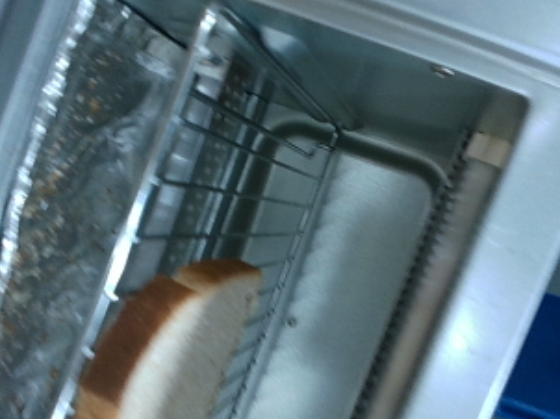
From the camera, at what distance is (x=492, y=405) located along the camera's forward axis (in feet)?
0.516

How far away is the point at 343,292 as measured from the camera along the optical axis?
1.242 feet

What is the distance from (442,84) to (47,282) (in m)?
0.180

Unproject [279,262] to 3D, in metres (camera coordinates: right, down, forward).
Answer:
(-0.001, 0.035, 0.380)

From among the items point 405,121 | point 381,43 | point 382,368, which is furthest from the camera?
point 405,121

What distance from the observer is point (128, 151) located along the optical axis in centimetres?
26.3

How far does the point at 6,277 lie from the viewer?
0.184 metres

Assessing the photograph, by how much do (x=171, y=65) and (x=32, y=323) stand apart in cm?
13.1

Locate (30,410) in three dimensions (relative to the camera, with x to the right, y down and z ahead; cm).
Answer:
(-11.8, 9.5, 27.2)

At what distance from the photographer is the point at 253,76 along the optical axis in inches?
11.32

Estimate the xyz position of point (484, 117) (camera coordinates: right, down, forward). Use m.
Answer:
(0.071, -0.032, 0.196)

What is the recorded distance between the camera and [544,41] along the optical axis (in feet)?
0.470

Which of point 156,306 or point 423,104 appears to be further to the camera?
point 423,104

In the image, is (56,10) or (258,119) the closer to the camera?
(56,10)

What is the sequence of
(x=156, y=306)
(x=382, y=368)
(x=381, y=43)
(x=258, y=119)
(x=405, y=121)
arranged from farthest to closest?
(x=258, y=119)
(x=405, y=121)
(x=382, y=368)
(x=156, y=306)
(x=381, y=43)

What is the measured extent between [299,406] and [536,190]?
0.919 ft

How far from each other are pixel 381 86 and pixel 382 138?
0.505 ft

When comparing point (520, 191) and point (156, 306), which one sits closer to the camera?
point (520, 191)

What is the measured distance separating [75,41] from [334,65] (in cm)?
8.4

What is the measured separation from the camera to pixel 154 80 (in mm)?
261

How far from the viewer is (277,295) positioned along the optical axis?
0.385 m

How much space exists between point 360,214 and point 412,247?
40 millimetres

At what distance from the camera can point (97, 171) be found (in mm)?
248
